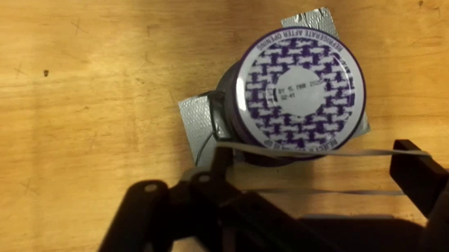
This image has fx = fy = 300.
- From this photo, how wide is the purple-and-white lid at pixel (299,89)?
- 6.3 cm.
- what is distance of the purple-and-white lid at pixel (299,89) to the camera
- 14.4 cm.
